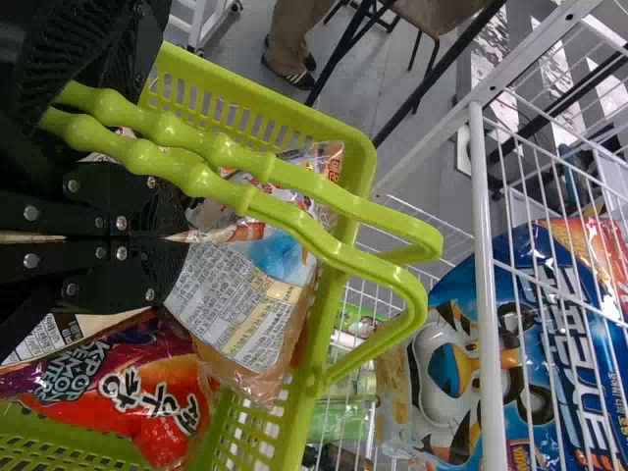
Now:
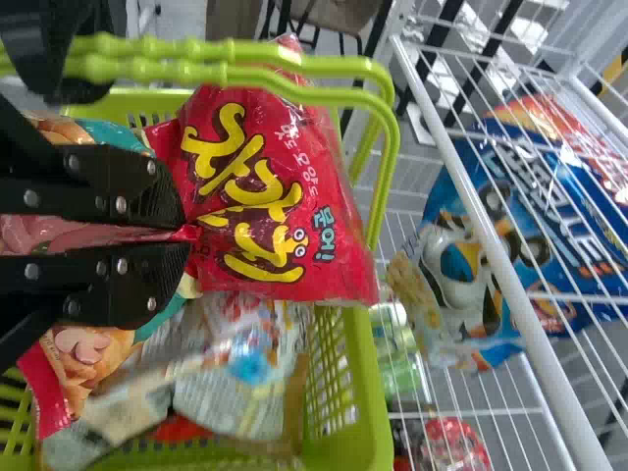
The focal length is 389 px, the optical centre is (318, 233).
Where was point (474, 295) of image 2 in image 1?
[452, 413]
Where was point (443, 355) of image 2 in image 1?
[396, 448]
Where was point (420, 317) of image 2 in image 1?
[388, 403]
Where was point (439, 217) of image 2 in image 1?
[447, 307]
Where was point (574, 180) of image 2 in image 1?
[609, 343]
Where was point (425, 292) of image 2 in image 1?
[402, 380]
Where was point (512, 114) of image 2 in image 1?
[569, 235]
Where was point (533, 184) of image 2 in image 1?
[561, 329]
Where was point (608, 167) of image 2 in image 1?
out of view
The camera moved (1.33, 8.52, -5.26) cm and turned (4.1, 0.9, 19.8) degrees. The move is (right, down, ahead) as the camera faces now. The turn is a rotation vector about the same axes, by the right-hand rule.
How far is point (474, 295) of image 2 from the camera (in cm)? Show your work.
Same point in image 1: (452, 413)
Lens distortion: small
Without the rotation = (452, 413) rotated by (-4.1, -0.9, -19.8) degrees = (508, 389)
Shift in y = 389 - 295 = 94 px
Pixels from centre = 389 - 233 = 156 px
Depth = (focal length * move down - pixels from centre * move ahead) / shift = (389 * 8.52 - 156 * (-5.26)) / 94 = (3314.28 - (-820.56)) / 94 = 4134.84 / 94 = 44.0 cm
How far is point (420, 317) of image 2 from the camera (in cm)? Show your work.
Same point in image 1: (388, 403)
Lens distortion: small
Without the rotation = (388, 403) rotated by (-4.1, -0.9, -19.8) degrees = (444, 402)
Shift in y = 402 - 317 = 85 px
Pixels from centre = 402 - 233 = 169 px
Depth = (focal length * move down - pixels from centre * move ahead) / shift = (389 * 8.52 - 169 * (-5.26)) / 85 = (3314.28 - (-888.94)) / 85 = 4203.22 / 85 = 49.4 cm
